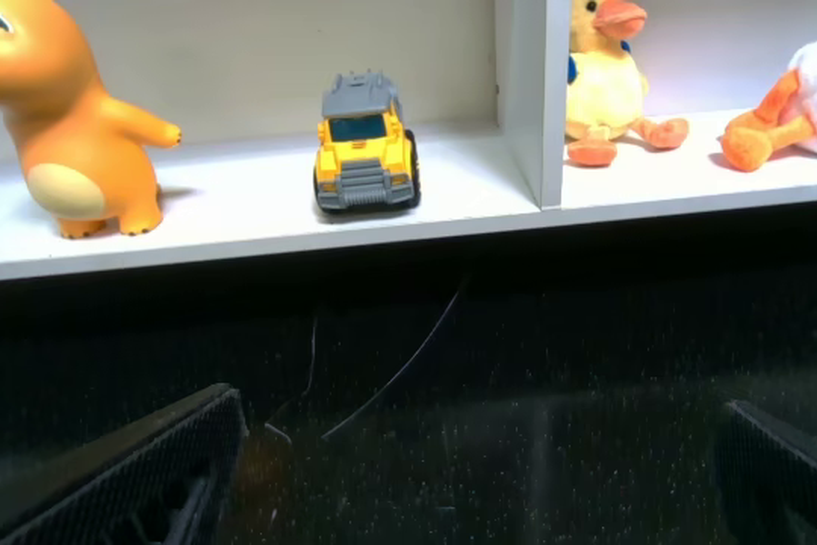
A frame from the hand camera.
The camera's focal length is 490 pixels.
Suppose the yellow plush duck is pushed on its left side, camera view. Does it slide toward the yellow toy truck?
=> no
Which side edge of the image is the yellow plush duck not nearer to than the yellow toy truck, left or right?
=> left
